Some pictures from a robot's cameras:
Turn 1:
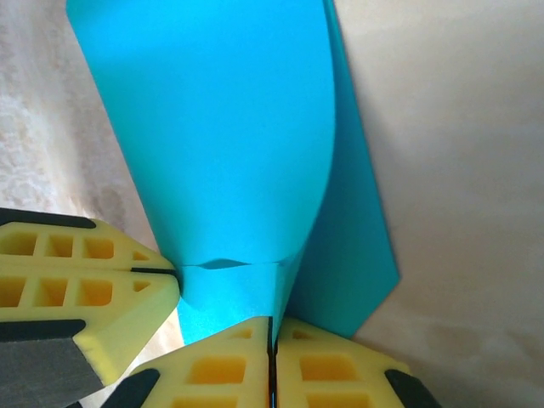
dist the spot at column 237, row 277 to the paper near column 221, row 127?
around 0.045m
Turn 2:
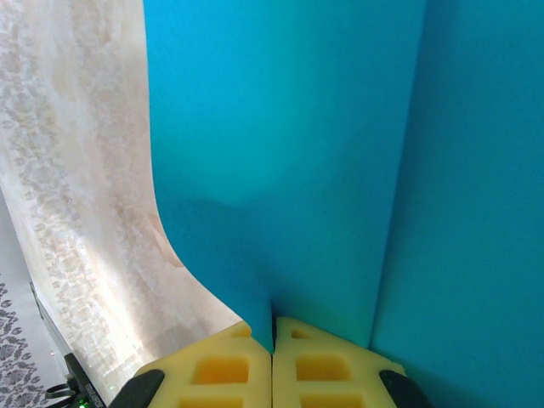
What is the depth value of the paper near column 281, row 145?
around 0.066m
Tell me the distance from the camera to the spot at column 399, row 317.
around 0.064m
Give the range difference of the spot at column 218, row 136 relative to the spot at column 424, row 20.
around 0.025m
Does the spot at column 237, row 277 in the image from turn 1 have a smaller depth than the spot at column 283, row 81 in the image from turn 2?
no
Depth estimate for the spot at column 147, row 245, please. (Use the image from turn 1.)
around 0.144m
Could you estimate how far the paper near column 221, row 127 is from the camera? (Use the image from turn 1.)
around 0.089m
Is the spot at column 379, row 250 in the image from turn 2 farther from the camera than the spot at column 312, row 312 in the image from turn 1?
no
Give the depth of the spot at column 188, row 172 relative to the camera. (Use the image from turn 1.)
around 0.106m
